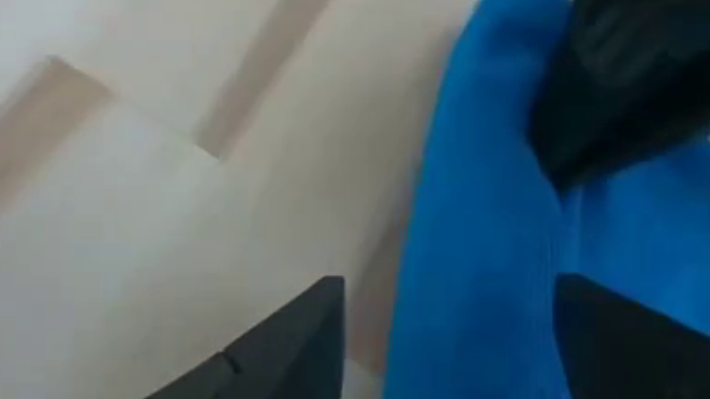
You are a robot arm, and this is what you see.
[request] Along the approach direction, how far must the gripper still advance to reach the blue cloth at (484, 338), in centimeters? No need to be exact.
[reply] About 3 centimeters
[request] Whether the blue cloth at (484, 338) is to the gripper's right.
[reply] Yep
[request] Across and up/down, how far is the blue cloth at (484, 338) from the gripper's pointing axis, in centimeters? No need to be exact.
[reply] Right: 1 centimeter, down: 3 centimeters
